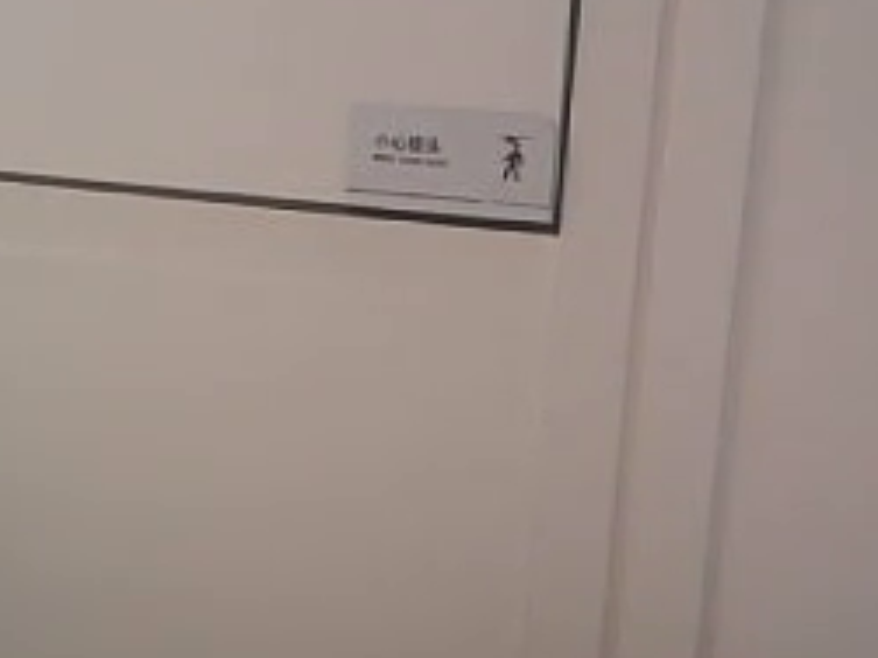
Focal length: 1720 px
Q: Work out how long the small sign is. Use meters.
A: 0.151
Q: width of the small sign in meters?
A: 0.068
Q: Say the depth of the small sign. Use meters.
A: 1.197
